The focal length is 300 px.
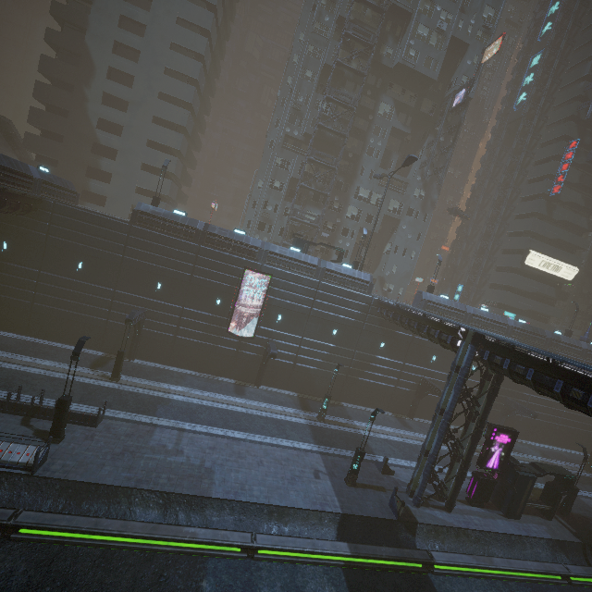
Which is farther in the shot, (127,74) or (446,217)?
(446,217)

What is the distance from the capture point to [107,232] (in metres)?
25.7

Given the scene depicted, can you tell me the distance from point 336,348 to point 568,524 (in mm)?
21948

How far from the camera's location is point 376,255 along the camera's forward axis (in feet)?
165

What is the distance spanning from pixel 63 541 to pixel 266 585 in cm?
873

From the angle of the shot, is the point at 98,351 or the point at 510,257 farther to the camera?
the point at 510,257

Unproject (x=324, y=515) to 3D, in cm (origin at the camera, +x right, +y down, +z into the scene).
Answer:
(158, 1230, 1658)

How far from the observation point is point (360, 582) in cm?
1438

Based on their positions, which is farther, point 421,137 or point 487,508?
point 421,137

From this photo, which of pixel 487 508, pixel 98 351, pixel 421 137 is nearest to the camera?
pixel 487 508

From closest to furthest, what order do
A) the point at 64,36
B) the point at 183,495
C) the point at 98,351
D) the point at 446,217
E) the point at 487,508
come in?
the point at 183,495 → the point at 487,508 → the point at 98,351 → the point at 64,36 → the point at 446,217

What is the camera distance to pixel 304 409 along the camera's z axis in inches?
1103

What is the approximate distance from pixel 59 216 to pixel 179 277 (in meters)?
10.7

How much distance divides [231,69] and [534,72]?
5926cm

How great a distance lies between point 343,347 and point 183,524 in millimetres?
20772

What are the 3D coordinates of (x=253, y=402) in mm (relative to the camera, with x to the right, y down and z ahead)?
(-3741, 9497, 26312)

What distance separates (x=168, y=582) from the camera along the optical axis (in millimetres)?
12016

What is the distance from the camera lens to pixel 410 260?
4650cm

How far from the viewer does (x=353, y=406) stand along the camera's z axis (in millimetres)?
32062

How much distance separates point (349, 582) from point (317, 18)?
56113 millimetres

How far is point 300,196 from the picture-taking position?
4369 cm

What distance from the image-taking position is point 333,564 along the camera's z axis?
14.7 m

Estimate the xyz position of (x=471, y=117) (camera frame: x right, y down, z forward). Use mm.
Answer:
(41786, -42448, 70562)
